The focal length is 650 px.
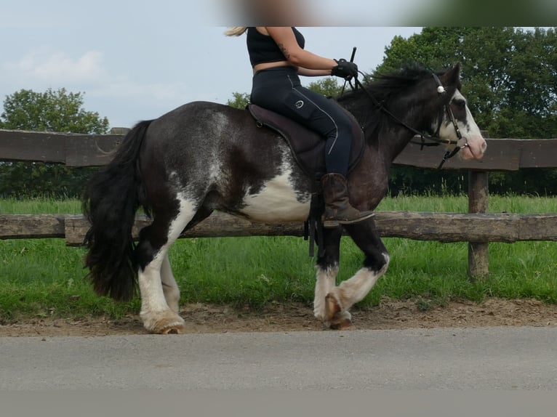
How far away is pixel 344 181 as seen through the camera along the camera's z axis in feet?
17.1

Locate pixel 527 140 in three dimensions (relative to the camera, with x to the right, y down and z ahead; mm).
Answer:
(2667, -728, 7000)

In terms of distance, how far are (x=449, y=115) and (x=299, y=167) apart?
153cm

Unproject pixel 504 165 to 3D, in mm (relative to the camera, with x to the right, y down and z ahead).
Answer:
(2401, -460, 6953)

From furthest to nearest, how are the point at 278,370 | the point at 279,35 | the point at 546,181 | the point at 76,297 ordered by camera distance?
the point at 546,181 > the point at 76,297 > the point at 279,35 > the point at 278,370

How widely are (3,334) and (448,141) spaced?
4061 millimetres

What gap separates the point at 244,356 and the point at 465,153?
2902 mm

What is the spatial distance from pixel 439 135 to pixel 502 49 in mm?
39067

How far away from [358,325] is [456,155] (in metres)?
2.34

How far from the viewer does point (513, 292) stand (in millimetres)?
6234

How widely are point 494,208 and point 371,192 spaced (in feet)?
17.2

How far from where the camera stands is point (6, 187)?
67.2ft

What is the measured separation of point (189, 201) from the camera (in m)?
5.14

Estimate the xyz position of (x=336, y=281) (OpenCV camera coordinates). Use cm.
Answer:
(59, 75, 670)

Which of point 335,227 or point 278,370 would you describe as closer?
point 278,370

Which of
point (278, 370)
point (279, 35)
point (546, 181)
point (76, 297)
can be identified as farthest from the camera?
point (546, 181)

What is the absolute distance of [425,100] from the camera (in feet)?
19.2

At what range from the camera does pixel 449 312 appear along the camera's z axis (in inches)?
237

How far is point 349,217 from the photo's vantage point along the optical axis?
5203 millimetres

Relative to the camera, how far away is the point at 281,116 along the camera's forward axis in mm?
5316

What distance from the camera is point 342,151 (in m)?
5.21

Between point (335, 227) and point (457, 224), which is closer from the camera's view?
point (335, 227)
